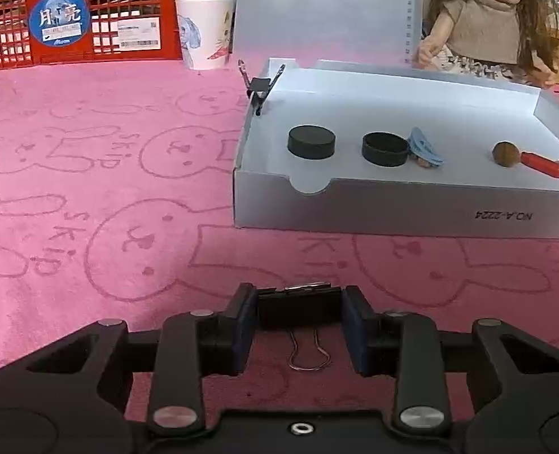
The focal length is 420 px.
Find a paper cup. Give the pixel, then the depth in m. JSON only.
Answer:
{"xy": [205, 1], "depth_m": 0.414}

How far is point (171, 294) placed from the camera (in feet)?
0.608

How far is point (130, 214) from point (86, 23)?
1.342 feet

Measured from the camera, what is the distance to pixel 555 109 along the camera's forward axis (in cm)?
35.4

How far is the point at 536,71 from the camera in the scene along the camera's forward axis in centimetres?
40.6

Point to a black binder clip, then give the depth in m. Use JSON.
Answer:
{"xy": [298, 310], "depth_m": 0.161}

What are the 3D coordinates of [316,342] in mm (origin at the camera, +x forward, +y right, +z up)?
(166, 15, -47)

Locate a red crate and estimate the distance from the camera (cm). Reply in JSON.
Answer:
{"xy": [78, 18], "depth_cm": 48.0}

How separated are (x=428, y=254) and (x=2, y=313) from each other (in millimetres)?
215

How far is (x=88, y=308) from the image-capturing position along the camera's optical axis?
175mm

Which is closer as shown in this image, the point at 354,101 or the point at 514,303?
the point at 514,303

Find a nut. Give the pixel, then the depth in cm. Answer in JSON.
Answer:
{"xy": [506, 152], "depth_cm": 28.4}

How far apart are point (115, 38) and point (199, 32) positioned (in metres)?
0.145

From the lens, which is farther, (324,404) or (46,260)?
(46,260)

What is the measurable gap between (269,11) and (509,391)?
0.479 metres

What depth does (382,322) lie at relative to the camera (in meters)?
0.104

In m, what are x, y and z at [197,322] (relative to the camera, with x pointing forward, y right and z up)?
(0.099, -0.020, -0.023)

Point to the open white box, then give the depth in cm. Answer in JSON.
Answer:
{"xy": [445, 222], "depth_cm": 21.5}

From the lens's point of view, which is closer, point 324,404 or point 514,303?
point 324,404

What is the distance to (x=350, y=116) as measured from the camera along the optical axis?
34.7 centimetres

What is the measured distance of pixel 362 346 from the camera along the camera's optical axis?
10.3 cm

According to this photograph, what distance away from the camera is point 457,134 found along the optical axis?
12.97 inches

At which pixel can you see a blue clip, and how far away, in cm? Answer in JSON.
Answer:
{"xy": [424, 145], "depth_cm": 28.7}
